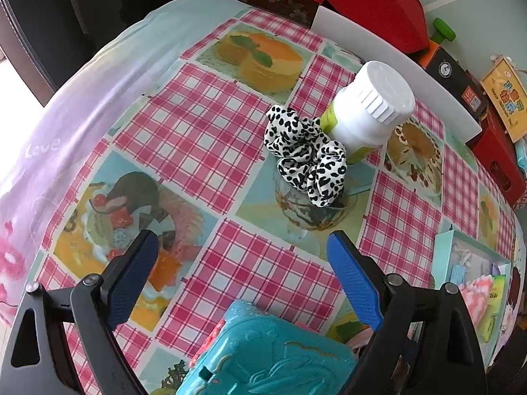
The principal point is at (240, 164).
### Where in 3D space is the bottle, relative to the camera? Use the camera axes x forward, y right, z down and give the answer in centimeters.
(14.3, 8.7, -3.9)

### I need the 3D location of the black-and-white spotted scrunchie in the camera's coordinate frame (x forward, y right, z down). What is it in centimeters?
(17.5, 5.6, 0.1)

